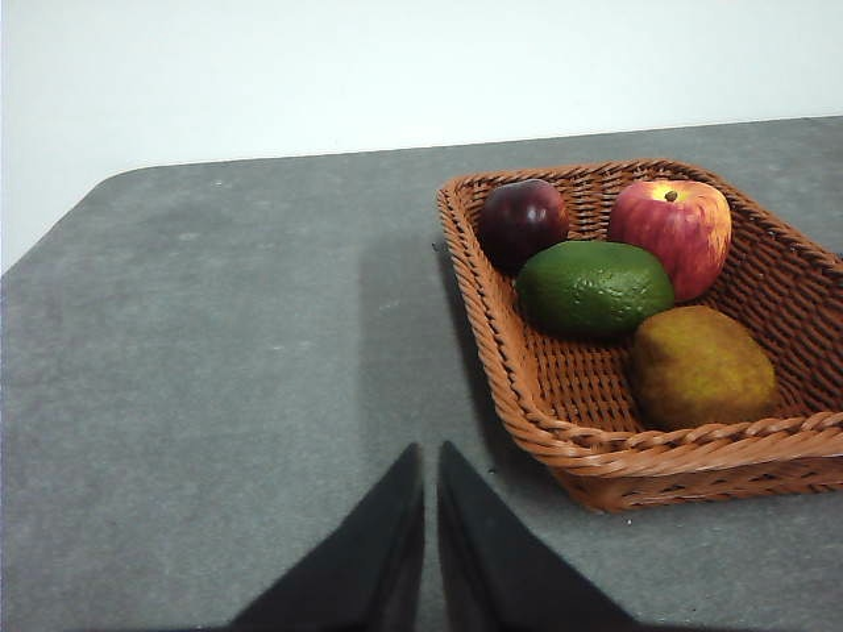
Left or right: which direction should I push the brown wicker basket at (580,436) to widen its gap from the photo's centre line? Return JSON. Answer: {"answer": "right"}
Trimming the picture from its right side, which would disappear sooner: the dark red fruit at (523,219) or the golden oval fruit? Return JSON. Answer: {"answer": "the golden oval fruit"}
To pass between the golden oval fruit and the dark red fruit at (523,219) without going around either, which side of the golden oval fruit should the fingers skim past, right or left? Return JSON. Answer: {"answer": "left"}
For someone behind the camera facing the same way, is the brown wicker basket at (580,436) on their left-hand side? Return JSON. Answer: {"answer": "no"}
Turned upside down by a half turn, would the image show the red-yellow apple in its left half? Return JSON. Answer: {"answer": "yes"}
